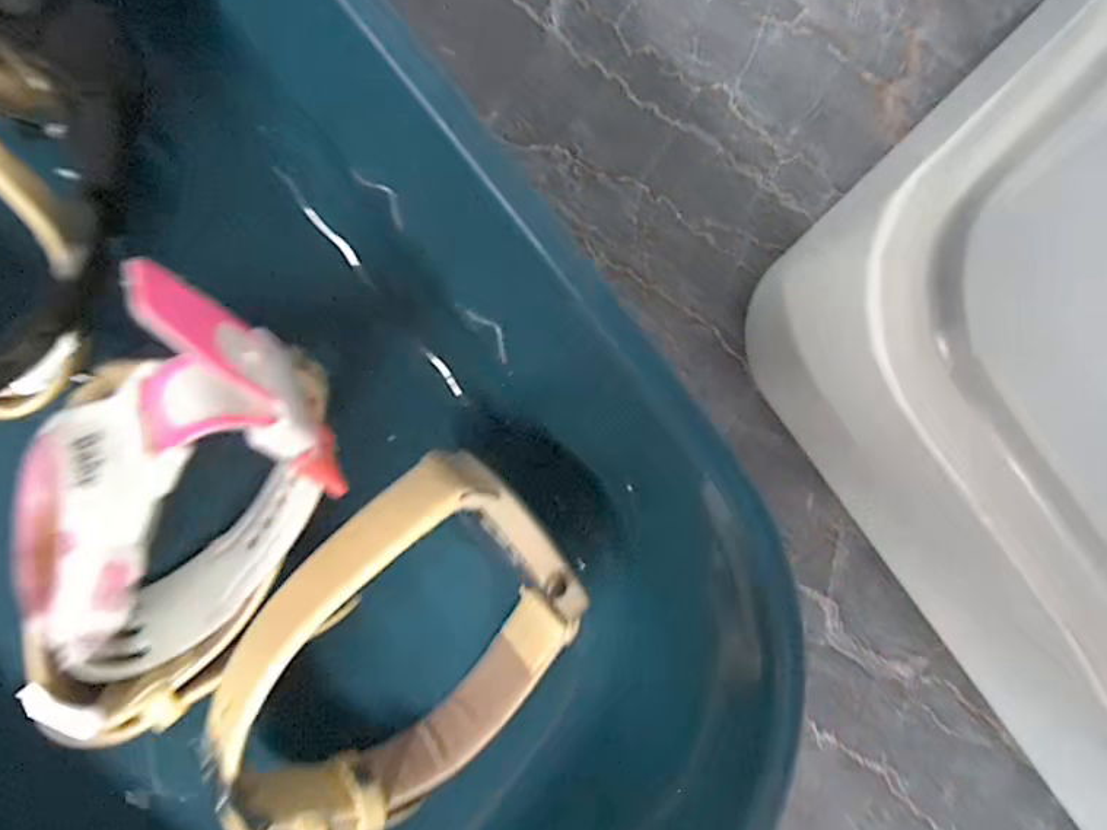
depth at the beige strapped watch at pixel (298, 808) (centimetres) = 17.8
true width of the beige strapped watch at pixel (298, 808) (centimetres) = 7.5
